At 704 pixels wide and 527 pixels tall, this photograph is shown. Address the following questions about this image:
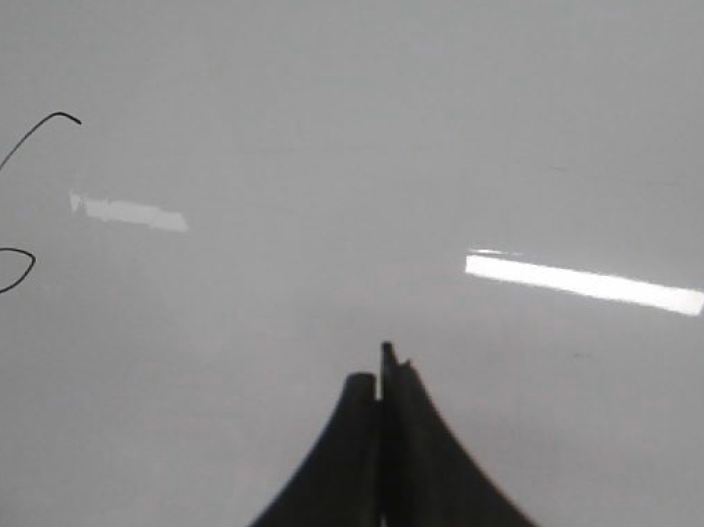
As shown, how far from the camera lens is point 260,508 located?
39.9 cm

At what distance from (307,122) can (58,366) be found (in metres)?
0.22

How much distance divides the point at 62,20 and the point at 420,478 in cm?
45.8

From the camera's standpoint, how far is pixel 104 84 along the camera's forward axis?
17.37 inches

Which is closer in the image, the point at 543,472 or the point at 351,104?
the point at 543,472

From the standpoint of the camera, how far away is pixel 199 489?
0.41 meters

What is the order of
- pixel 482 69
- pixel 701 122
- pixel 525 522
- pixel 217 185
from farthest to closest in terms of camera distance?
pixel 217 185, pixel 482 69, pixel 701 122, pixel 525 522

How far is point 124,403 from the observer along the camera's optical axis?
0.42 m

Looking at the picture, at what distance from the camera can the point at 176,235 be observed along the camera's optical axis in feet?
1.39

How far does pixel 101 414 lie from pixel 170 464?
0.178ft

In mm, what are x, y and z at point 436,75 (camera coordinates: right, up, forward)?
(49, 110, 391)

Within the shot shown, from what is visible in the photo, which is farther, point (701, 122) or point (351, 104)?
point (351, 104)

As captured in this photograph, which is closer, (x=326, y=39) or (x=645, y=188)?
(x=645, y=188)

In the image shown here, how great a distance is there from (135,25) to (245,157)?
0.12 metres

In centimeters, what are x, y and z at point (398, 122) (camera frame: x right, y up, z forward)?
(2.7, 8.3, 39.5)

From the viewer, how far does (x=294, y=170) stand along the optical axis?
1.341 feet

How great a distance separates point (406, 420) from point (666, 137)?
0.32 meters

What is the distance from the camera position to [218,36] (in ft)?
1.39

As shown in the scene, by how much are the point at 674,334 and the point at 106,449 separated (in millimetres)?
332

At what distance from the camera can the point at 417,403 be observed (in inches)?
3.96

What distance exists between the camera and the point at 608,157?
365 mm

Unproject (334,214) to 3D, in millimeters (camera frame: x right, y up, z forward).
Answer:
(-10, 29, 401)

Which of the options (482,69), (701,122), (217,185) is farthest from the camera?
(217,185)
